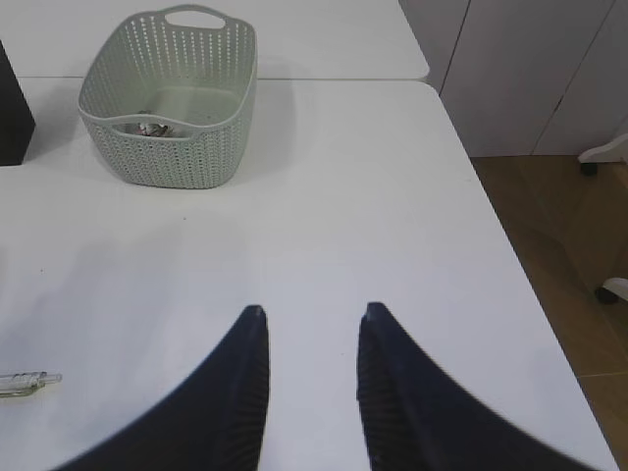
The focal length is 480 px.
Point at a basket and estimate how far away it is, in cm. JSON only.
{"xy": [167, 98], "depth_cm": 59.1}
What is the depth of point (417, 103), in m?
0.632
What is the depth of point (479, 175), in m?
1.614
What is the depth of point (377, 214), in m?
0.493
